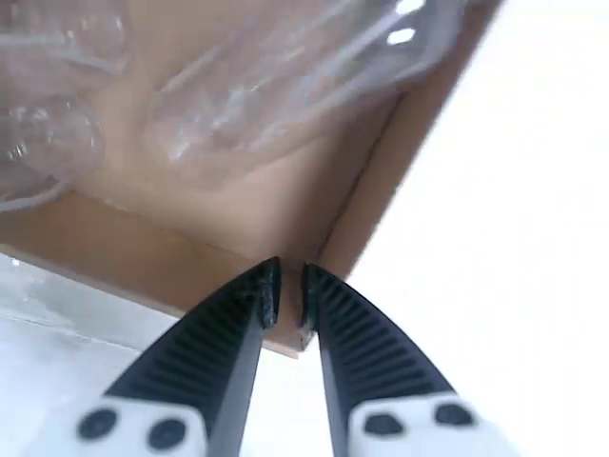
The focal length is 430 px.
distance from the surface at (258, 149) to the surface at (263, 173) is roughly 1.1cm
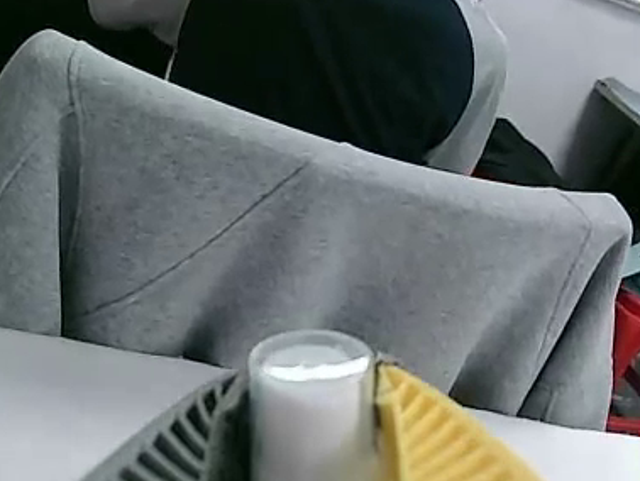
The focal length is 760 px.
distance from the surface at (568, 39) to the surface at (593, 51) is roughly 9.4cm
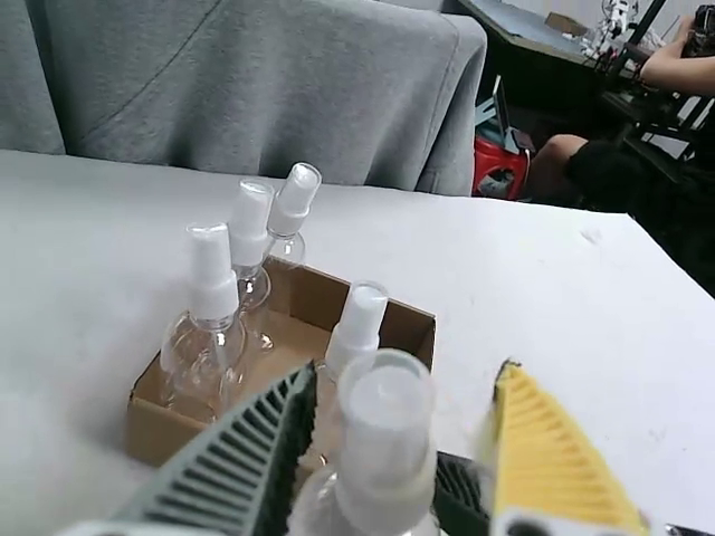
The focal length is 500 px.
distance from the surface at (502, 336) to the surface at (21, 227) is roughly 39.8cm
